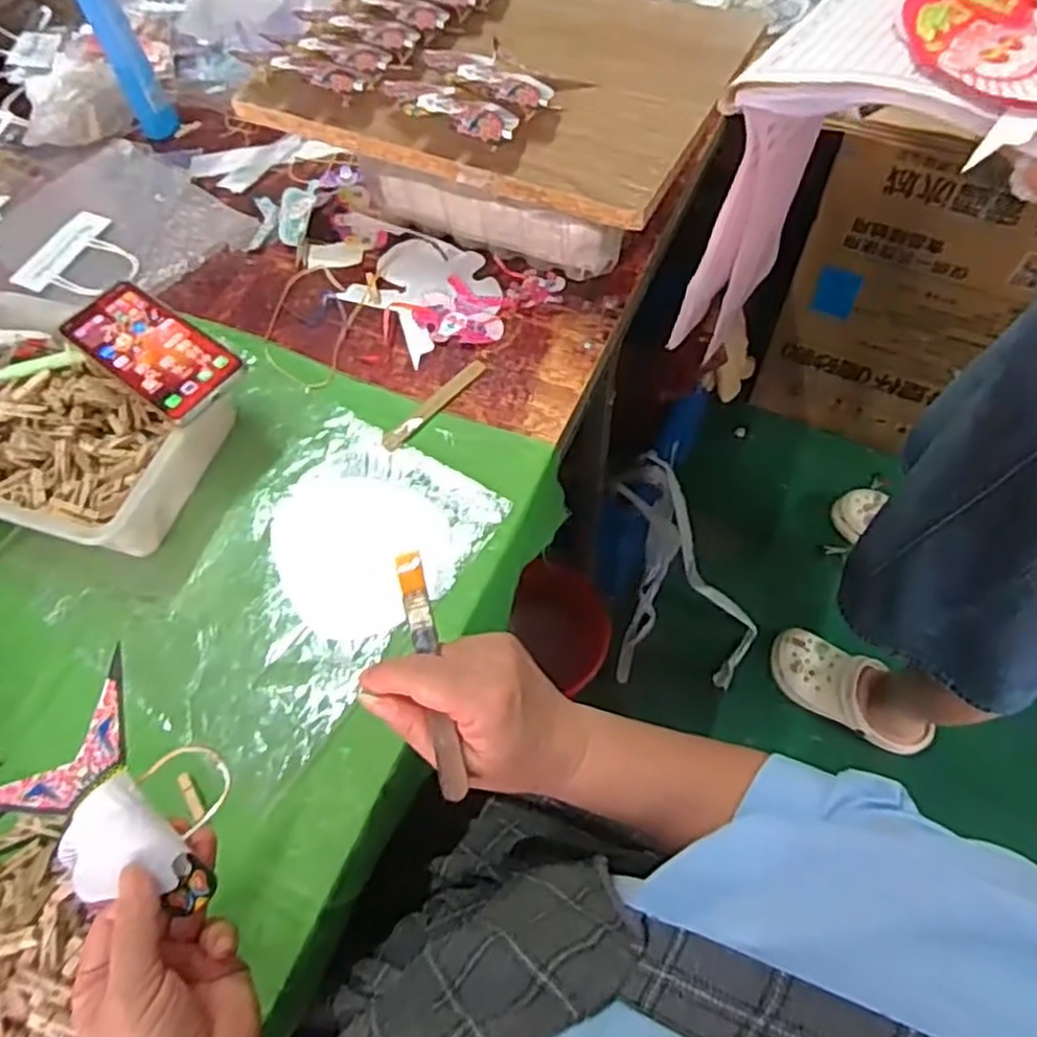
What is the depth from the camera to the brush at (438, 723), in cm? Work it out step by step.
Edge pixels: (407, 552), (457, 803)
True span across the line of sight ≈ 13.3 cm
Span in pixels = sqrt((457 - 407)^2 + (803 - 552)^2) = 256 px
Focal length ≈ 740 px
Distance = focal length * true span / span in pixels = 740 * 13.3 / 256 = 38.4 cm
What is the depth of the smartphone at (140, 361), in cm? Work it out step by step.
Edge pixels: (90, 303), (213, 396)
True span across the line of sight ≈ 12.5 cm
Span in pixels = sqrt((213 - 90)^2 + (396 - 303)^2) = 154 px
Distance = focal length * true span / span in pixels = 740 * 12.5 / 154 = 60.1 cm
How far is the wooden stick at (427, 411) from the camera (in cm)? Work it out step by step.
Edge pixels: (384, 448), (483, 362)
True span across the line of sight ≈ 11.6 cm
Span in pixels = sqrt((483 - 384)^2 + (448 - 362)^2) = 131 px
Distance = focal length * true span / span in pixels = 740 * 11.6 / 131 = 65.5 cm
